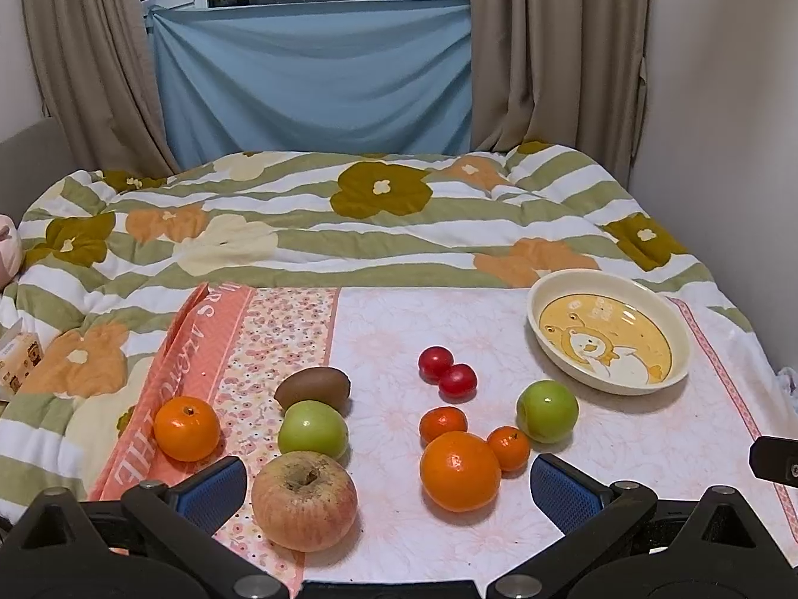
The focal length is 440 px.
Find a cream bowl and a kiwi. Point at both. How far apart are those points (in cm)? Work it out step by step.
Cream bowl: pixel (607, 360), depth: about 42.2 cm
Kiwi: pixel (324, 384), depth: about 36.2 cm
Difference in the image plane: about 28.3 cm
Depth difference = 42.2 - 36.2 = 6.0 cm
Distance = sqrt(difference in the image plane^2 + depth difference^2) = sqrt(28.3^2 + 6.0^2) = 28.9 cm
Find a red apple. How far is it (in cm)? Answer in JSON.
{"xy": [304, 502], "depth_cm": 26.1}
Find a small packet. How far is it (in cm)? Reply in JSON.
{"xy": [10, 360], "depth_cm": 58.9}
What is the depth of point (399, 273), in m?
0.850
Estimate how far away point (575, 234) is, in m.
0.916
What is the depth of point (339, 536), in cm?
27.3
